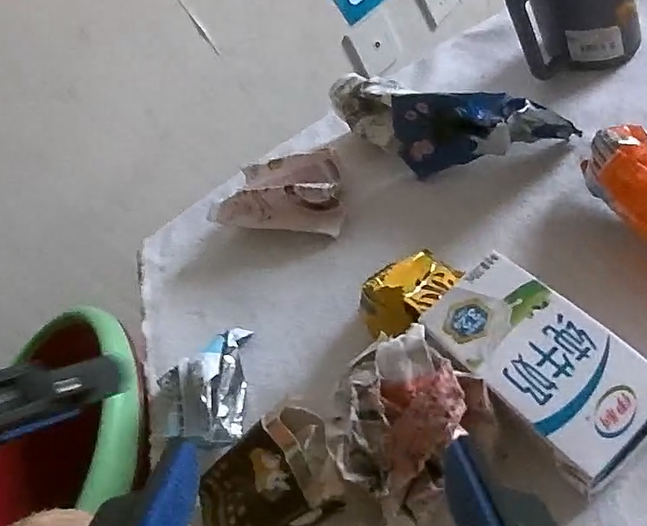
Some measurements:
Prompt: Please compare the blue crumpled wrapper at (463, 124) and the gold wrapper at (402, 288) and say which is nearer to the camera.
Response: The gold wrapper.

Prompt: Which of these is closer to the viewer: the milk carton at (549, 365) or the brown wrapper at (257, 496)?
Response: The milk carton.

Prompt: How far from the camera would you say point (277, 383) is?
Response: About 30.3 cm.

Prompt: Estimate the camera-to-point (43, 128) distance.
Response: About 51.0 cm.

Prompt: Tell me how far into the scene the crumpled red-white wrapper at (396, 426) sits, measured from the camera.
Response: About 18.3 cm.

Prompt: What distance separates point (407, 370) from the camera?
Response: About 18.8 cm.

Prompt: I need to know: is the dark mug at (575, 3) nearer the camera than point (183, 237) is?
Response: Yes.

